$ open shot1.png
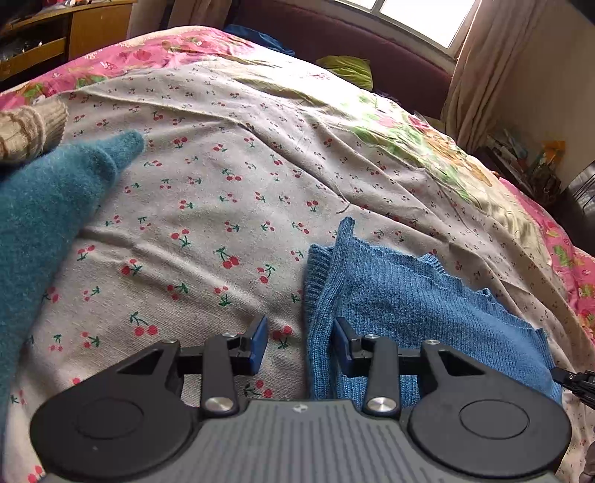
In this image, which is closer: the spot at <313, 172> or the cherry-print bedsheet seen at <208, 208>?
Checking the spot at <313, 172> against the cherry-print bedsheet seen at <208, 208>, the one with less depth is the cherry-print bedsheet seen at <208, 208>.
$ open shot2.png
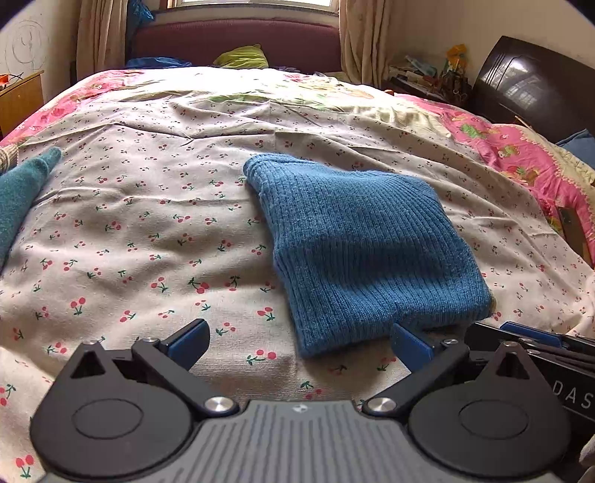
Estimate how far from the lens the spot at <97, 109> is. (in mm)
The spot at <97, 109> has a depth from the camera of 418 mm.
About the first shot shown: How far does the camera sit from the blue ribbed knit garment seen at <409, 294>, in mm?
Seen from the camera, the blue ribbed knit garment seen at <409, 294> lies at a depth of 224 mm.
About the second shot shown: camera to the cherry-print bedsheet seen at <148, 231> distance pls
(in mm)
The camera depth at the cherry-print bedsheet seen at <148, 231> is 253 mm.
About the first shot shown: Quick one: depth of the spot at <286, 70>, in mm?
The spot at <286, 70> sits 688 mm from the camera.
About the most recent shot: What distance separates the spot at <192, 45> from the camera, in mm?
Measured from the camera, the spot at <192, 45> is 1512 mm away.
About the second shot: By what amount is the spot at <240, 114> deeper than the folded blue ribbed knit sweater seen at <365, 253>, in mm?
The distance from the camera to the spot at <240, 114> minus the distance to the folded blue ribbed knit sweater seen at <365, 253> comes out to 297 mm.
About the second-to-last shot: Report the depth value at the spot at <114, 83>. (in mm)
In camera coordinates, the spot at <114, 83> has a depth of 272 mm.
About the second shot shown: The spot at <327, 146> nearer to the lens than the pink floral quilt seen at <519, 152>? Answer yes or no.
Yes.
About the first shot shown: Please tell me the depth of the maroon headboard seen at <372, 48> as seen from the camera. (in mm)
From where the picture was taken, the maroon headboard seen at <372, 48> is about 1467 mm away.
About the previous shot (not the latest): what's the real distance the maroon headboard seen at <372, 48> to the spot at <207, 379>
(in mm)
The estimated distance from the spot at <207, 379> to the maroon headboard seen at <372, 48> is 2106 mm.
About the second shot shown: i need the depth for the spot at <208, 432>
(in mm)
The spot at <208, 432> appears at a camera distance of 49 mm.
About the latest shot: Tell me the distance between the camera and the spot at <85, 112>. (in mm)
The spot at <85, 112> sits 402 mm from the camera.
